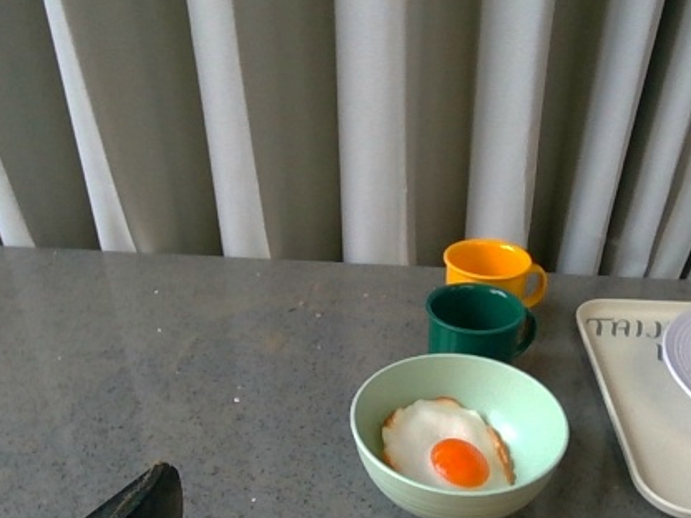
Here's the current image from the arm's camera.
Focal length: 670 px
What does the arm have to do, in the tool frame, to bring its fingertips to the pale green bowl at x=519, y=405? 8.2 centimetres right, 18.4 centimetres down and 28.5 centimetres forward.
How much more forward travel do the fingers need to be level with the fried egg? 25.8 centimetres forward.
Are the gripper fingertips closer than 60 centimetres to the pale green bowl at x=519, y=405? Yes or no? yes
